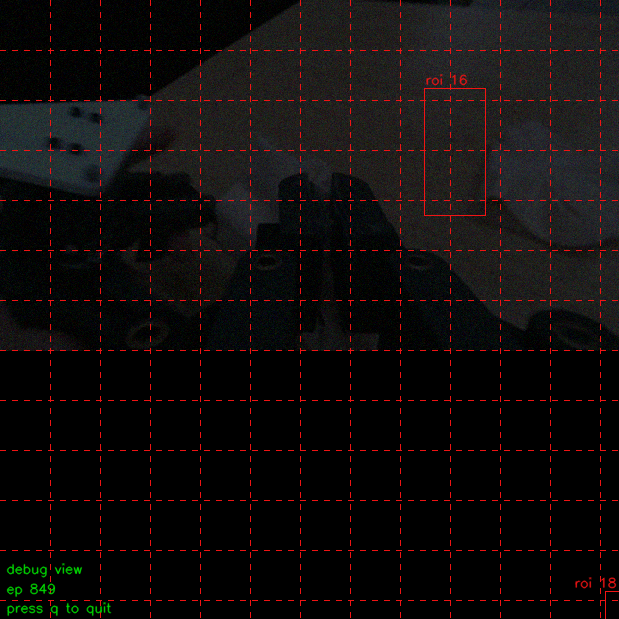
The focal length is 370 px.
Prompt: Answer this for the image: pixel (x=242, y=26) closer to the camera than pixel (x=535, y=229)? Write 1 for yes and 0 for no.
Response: 0

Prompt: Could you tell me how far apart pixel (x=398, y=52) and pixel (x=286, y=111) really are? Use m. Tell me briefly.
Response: Straight line: 0.155 m.

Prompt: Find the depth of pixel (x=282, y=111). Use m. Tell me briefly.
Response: Pixel (x=282, y=111) sits about 0.384 m away.

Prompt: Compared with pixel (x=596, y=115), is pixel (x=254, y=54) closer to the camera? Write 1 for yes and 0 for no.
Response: 0

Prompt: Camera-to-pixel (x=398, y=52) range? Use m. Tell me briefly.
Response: Roughly 0.430 m from the viewpoint.

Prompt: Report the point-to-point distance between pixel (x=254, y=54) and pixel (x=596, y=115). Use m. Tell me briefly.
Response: Straight line: 0.385 m.

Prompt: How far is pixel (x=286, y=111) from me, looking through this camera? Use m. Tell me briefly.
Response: It's about 0.384 m away.

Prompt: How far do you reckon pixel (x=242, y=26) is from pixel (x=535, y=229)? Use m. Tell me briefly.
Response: ~0.687 m

